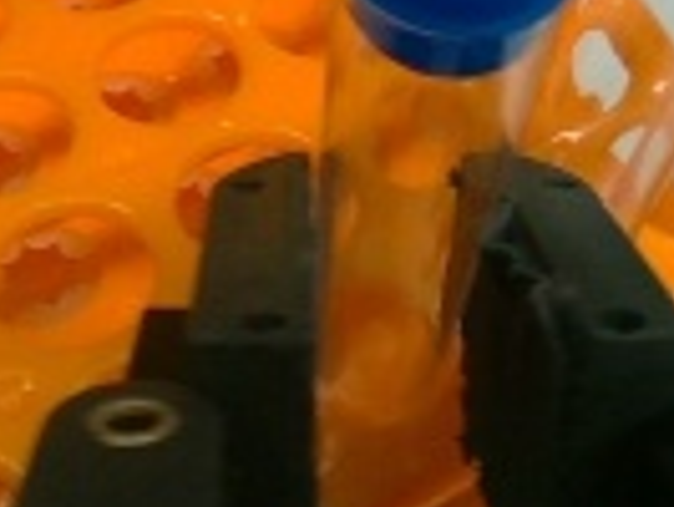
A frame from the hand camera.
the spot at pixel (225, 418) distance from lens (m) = 0.078
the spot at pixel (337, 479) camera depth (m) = 0.093
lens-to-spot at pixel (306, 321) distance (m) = 0.079
